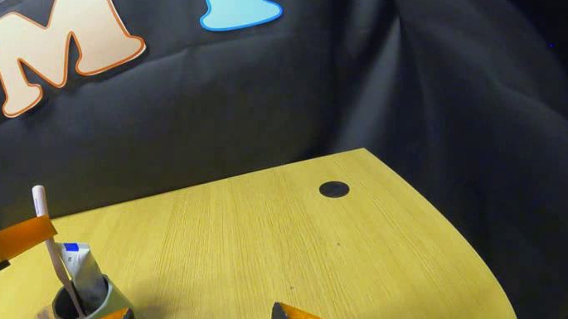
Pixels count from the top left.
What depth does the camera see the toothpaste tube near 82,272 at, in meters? 0.170 m
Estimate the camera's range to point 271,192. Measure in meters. 0.512 m
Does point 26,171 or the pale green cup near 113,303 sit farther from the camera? point 26,171
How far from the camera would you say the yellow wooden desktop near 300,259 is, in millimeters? 340 mm
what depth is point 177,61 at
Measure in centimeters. 48.2 cm
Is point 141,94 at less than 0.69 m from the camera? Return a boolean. true
